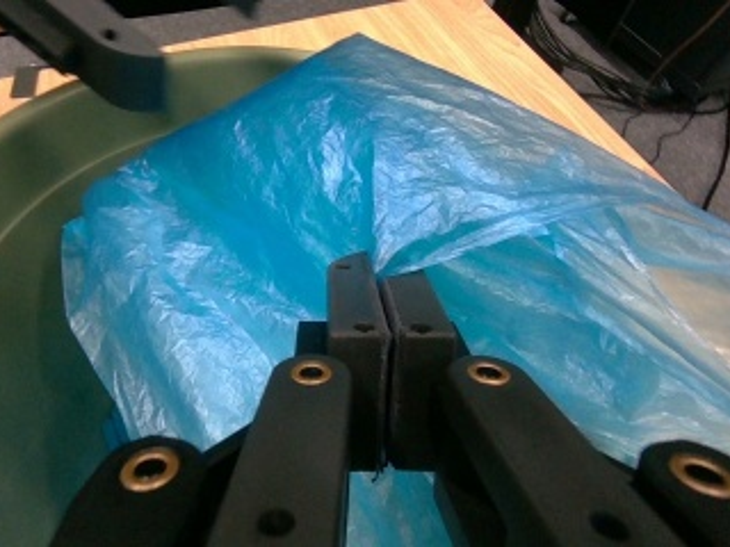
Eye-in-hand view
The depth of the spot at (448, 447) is 0.075 meters.
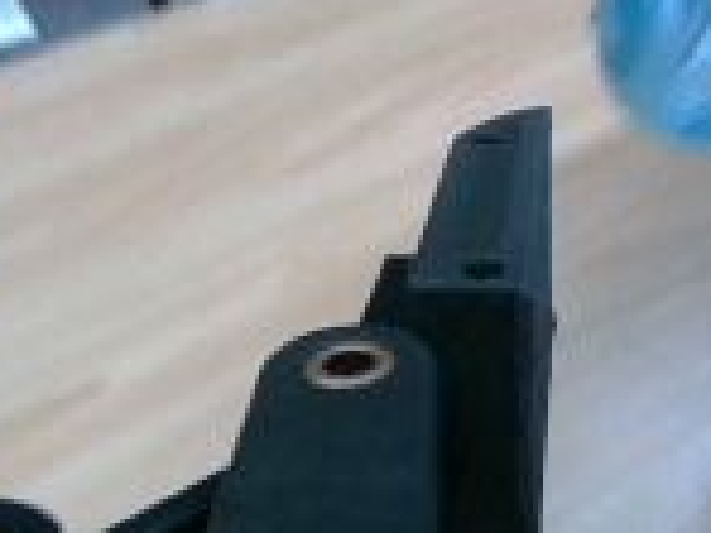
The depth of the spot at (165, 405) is 0.347 meters.
